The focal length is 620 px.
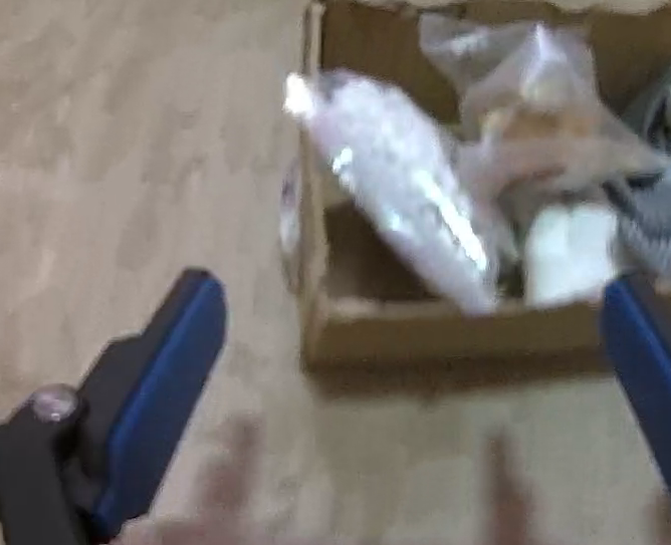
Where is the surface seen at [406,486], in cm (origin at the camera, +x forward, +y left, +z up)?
(20.2, -2.2, -7.4)

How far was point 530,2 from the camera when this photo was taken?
0.215 m

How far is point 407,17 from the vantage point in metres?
0.218

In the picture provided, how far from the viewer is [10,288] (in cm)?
22.7

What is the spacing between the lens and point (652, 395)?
0.092 meters

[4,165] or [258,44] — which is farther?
[258,44]

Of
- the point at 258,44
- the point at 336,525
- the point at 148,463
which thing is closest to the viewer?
the point at 148,463

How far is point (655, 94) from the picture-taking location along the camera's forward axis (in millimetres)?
228

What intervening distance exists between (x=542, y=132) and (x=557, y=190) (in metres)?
0.028

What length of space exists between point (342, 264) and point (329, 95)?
7.5 cm

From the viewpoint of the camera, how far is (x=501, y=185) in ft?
0.630

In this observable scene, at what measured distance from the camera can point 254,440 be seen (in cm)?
20.7

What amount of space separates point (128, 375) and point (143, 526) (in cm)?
12.8

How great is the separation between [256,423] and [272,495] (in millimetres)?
26

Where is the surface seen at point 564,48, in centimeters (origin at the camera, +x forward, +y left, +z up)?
(18.9, -7.8, 7.4)

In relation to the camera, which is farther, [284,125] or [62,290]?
[284,125]

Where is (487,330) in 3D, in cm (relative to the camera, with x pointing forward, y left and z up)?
(17.5, -4.3, -1.8)

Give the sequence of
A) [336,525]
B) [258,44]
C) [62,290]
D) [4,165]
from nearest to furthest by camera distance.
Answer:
[336,525] < [62,290] < [4,165] < [258,44]

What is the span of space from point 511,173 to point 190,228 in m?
0.129

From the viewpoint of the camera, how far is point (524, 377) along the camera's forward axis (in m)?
0.217

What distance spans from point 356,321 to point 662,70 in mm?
189

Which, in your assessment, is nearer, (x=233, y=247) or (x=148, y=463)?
(x=148, y=463)

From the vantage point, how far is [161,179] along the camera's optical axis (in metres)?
0.255
